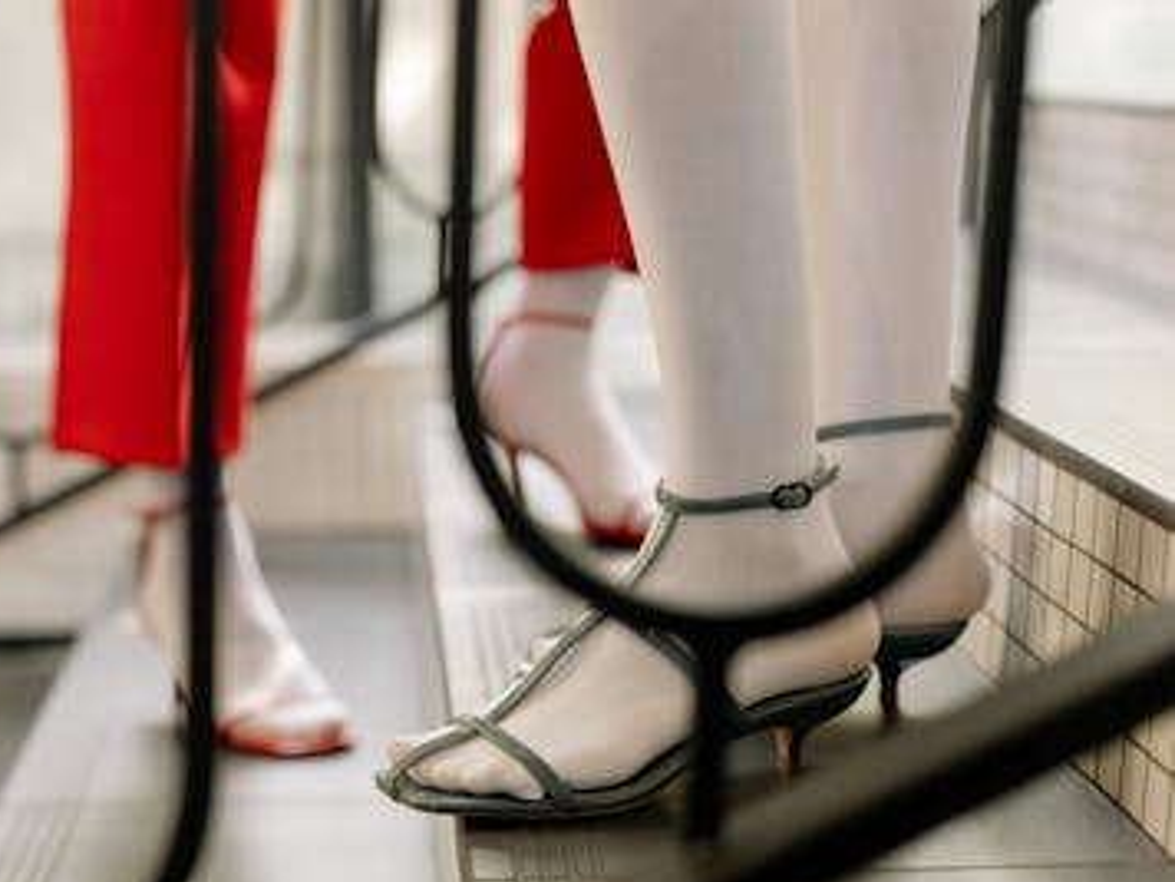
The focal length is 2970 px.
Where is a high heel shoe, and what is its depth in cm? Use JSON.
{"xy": [661, 764], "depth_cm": 136.7}
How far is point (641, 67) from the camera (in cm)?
123.8
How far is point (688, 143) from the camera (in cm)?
124.6
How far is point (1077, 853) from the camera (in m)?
1.394
